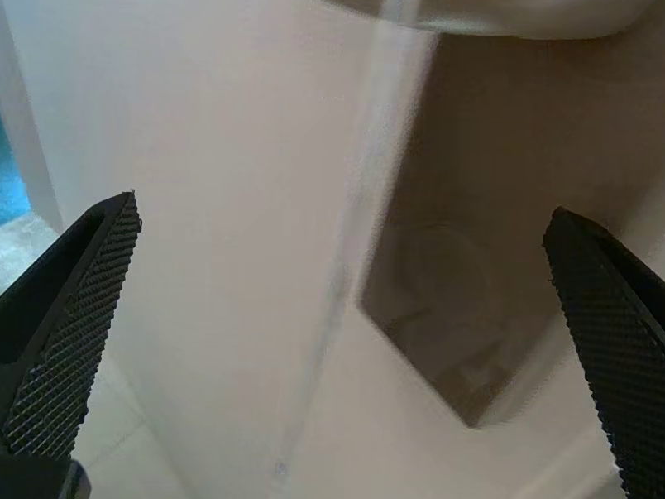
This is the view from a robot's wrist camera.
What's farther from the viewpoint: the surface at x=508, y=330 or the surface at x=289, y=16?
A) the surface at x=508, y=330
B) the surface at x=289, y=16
B
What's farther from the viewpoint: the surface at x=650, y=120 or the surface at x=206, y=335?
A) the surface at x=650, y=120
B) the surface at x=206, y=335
B
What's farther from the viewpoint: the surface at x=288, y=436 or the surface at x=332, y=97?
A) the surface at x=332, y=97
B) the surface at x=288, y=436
B
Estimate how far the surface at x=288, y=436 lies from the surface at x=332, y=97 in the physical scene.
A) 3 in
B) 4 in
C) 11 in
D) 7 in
C
